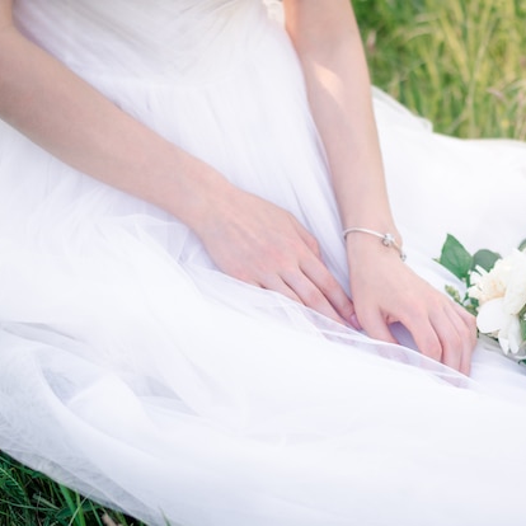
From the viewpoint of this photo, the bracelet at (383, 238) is 4.4 ft away.
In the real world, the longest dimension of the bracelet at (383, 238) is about 0.2 ft.
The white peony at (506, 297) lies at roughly 4.1 ft from the camera.
